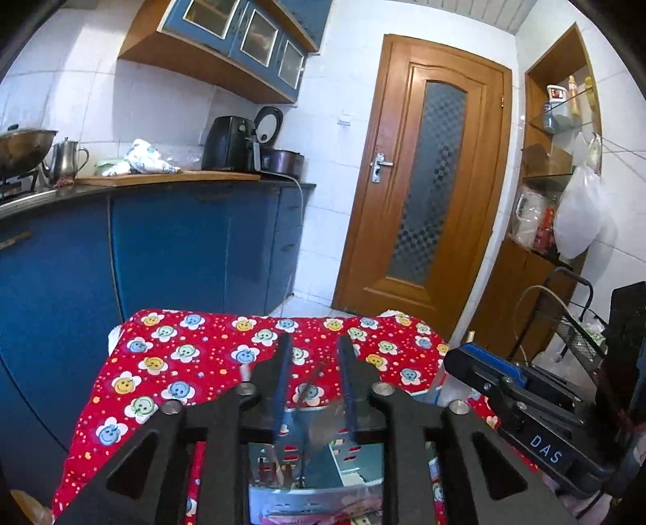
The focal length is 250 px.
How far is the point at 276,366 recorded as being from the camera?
9.3cm

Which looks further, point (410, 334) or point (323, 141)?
point (323, 141)

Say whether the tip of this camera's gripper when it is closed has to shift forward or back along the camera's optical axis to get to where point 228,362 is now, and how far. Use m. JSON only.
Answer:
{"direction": "forward", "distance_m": 0.177}

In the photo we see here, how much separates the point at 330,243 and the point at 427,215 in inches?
24.78

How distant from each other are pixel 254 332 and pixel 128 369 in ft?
0.675

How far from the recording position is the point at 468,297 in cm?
137.0

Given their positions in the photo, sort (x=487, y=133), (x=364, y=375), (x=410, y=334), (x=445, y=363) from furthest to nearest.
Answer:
(x=487, y=133)
(x=410, y=334)
(x=445, y=363)
(x=364, y=375)

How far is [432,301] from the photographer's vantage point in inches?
57.61

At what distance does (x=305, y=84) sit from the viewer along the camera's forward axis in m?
1.267

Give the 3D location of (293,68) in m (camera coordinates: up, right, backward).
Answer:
(1.252, -0.146, -1.105)

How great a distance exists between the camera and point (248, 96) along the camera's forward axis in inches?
47.09

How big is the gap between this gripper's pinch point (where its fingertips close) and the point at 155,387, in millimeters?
237

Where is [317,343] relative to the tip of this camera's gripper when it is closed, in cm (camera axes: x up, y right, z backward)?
(-7.1, 0.1, -25.4)

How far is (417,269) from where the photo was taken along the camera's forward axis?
4.730 feet

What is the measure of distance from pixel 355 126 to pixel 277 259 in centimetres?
91.8

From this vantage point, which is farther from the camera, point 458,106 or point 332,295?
point 332,295

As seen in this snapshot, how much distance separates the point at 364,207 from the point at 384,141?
42.2 centimetres

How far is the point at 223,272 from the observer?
2.978 feet

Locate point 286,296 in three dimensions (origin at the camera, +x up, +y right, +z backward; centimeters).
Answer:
(-13.4, -20.6, -166.5)

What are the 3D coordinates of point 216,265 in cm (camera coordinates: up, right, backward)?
(4.0, -36.7, -85.2)

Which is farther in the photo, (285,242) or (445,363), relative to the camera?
(285,242)

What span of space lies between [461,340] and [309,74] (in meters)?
1.969

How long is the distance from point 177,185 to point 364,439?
69.9cm

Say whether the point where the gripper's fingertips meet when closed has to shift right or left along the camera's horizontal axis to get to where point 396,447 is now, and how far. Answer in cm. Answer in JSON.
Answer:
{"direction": "right", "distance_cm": 2.1}

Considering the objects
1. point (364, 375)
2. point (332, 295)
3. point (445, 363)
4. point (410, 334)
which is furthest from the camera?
point (332, 295)

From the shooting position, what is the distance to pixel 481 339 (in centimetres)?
111.3

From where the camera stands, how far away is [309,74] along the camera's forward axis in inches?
48.56
